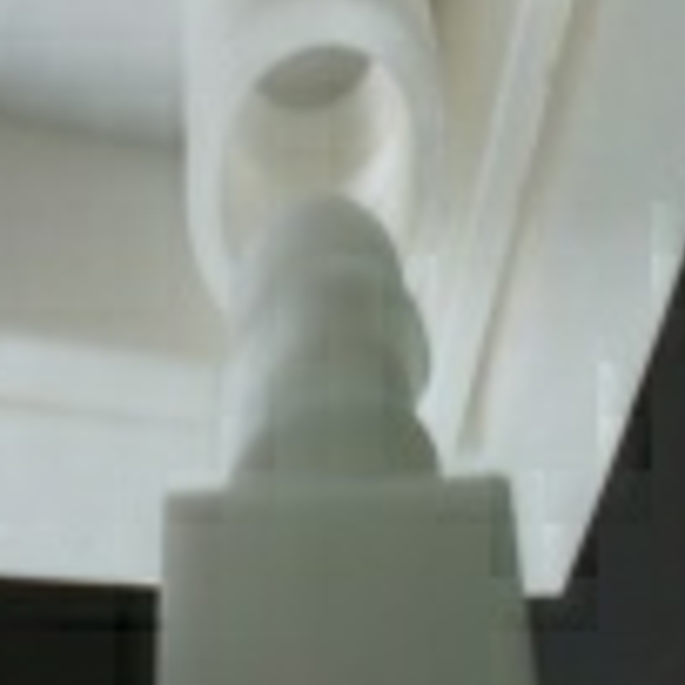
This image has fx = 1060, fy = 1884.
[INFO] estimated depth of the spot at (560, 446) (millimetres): 154
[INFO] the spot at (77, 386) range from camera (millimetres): 140
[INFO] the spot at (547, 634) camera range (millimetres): 220
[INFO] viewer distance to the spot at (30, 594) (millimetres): 197
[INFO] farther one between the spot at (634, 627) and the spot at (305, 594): spot at (634, 627)
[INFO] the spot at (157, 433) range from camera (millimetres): 145
